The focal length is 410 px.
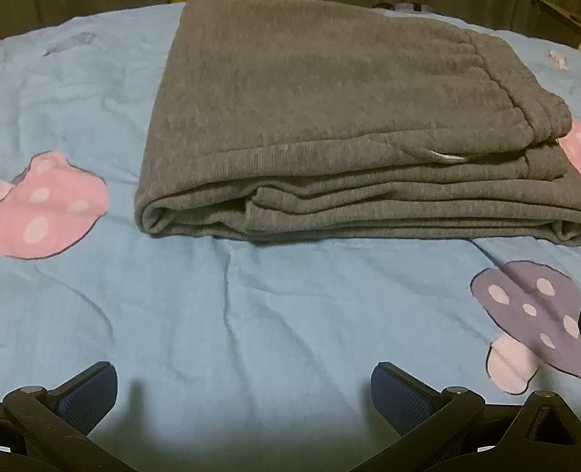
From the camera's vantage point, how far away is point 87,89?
1.013 feet

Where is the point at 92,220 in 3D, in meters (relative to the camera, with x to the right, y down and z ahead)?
(-0.118, -0.011, 0.222)

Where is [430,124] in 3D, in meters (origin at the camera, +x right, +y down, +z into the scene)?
(0.085, -0.067, 0.227)

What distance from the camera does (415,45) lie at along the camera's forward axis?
0.306m

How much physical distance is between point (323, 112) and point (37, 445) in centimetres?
22.1

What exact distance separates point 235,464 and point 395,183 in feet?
0.546

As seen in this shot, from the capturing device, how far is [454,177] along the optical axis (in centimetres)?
23.0

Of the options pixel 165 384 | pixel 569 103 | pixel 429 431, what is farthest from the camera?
pixel 569 103

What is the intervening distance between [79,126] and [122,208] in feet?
0.333

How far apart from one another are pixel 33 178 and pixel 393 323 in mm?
247

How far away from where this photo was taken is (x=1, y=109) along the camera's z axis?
289 millimetres

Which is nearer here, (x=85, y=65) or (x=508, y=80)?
(x=508, y=80)

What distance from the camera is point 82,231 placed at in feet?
0.707

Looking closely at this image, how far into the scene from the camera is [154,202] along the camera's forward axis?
0.206 metres

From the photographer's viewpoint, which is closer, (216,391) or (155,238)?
(216,391)

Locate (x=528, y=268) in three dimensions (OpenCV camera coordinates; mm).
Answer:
(153, 17, 225)

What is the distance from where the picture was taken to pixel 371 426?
165 mm

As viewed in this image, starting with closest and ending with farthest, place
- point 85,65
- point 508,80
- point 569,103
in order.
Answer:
point 508,80 < point 85,65 < point 569,103

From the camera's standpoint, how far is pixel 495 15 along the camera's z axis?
1.163m

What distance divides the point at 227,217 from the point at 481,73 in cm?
23.5

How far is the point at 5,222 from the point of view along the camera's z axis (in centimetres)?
20.9

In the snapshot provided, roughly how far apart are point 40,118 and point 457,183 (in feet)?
1.043

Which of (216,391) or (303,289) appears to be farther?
(303,289)
